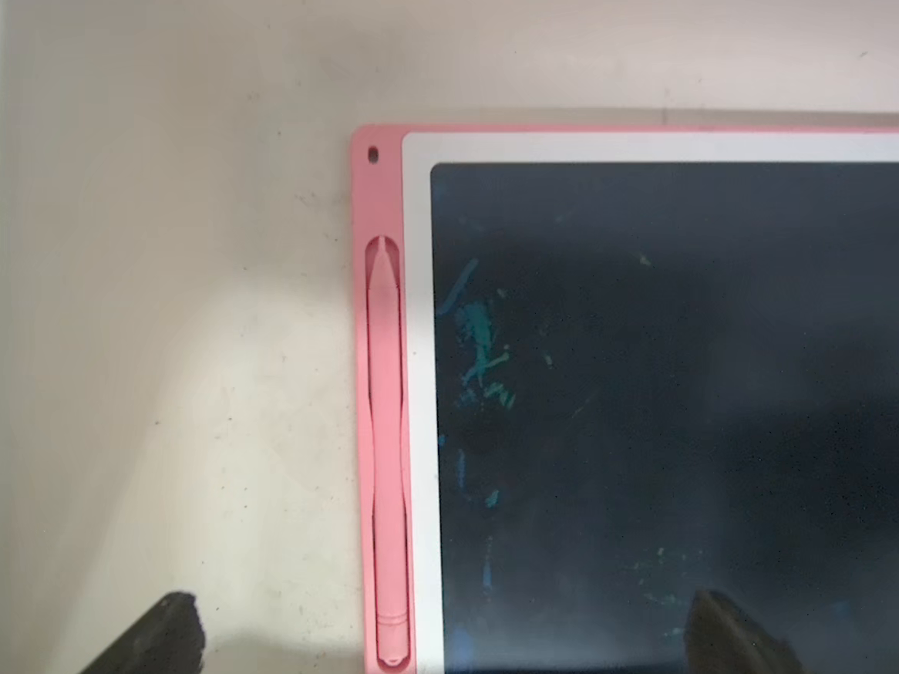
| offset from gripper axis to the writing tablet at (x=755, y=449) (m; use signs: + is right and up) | (0.103, -0.020) |
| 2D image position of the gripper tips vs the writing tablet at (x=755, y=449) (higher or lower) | lower |
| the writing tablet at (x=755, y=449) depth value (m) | 0.164 |
